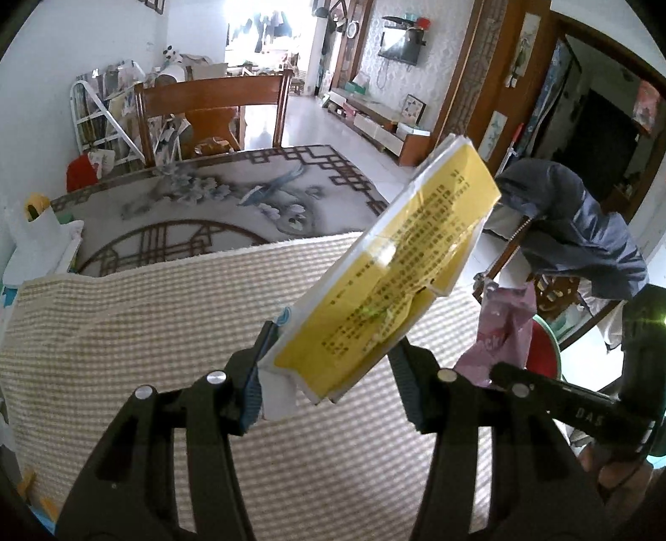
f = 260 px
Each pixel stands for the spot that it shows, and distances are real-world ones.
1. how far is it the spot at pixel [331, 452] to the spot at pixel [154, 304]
10.9 inches.
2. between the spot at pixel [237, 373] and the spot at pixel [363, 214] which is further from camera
The spot at pixel [363, 214].
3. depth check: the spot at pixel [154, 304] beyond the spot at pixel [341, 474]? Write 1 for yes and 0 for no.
1
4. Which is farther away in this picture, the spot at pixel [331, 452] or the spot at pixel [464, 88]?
The spot at pixel [464, 88].
